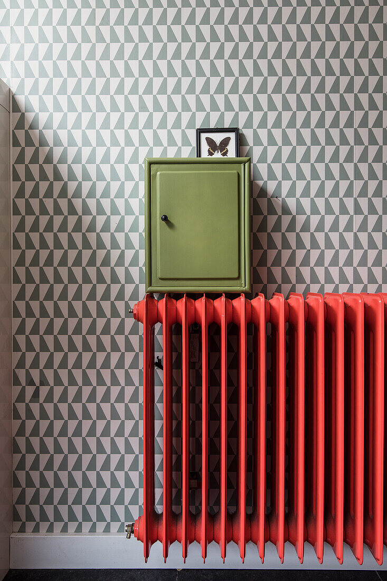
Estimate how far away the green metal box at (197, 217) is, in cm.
90.7
